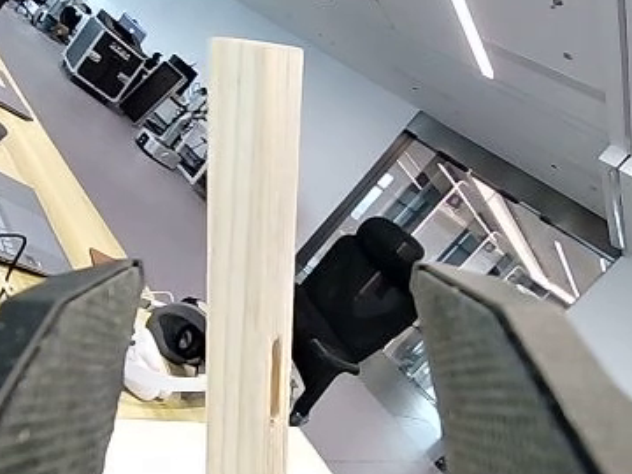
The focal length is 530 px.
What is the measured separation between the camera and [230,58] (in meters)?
0.147

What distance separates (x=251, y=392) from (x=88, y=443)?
0.085 metres

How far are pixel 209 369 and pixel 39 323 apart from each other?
10.2 cm

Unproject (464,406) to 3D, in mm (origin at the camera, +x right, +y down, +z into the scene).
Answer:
(22, 26, 81)

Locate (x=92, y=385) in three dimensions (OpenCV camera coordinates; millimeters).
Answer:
(-34, 23, 78)

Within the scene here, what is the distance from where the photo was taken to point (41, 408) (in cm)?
6.2

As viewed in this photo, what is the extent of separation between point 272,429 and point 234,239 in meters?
0.065

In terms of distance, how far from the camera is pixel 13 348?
2.43 inches

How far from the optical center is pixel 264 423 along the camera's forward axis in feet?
0.533

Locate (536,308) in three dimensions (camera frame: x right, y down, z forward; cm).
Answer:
(3.0, 1.0, 7.5)

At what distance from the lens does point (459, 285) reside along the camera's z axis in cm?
8.5

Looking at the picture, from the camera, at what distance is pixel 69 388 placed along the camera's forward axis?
0.070 m

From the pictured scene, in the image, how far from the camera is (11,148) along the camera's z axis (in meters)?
1.251

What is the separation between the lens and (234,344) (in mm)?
158

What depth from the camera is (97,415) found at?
8.0 cm
